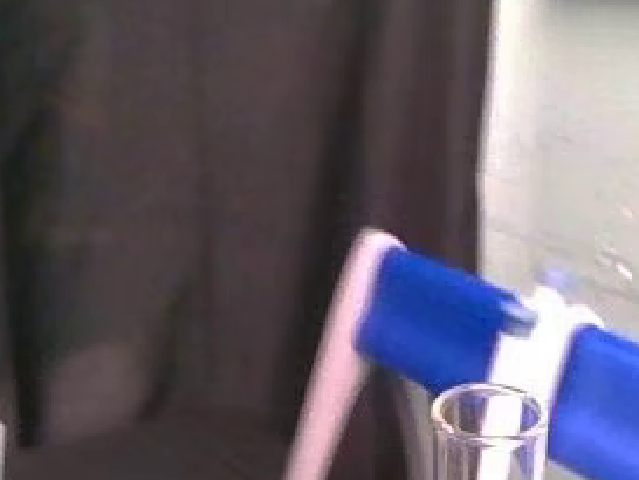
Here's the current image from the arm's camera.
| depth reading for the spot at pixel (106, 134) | 83.5 cm |
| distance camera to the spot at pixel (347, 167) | 94.1 cm |
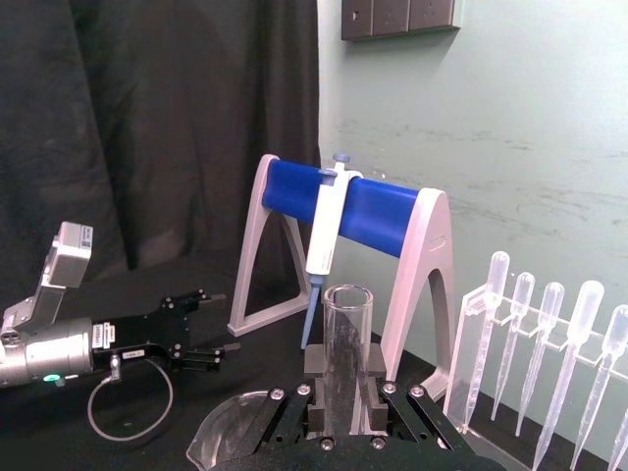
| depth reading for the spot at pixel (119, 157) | 74.8 cm |
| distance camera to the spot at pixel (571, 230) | 64.0 cm |
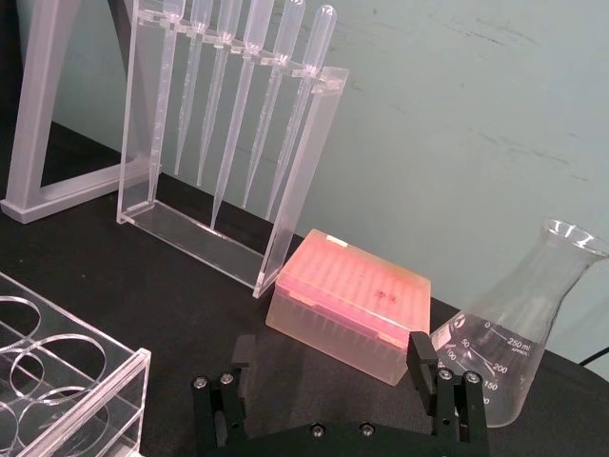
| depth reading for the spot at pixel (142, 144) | 32.2 cm |
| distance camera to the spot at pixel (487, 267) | 71.0 cm |
